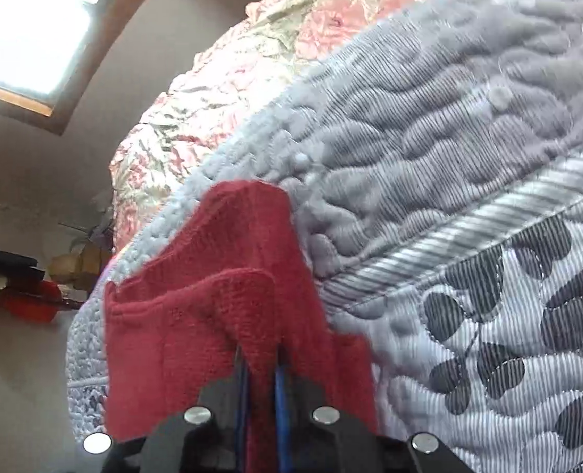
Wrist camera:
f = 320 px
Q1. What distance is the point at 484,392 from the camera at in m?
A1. 0.08 m.

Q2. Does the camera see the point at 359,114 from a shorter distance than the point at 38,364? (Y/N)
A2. Y.

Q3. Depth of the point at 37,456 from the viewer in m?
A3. 1.25 m.

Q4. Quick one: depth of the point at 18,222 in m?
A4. 1.80 m.

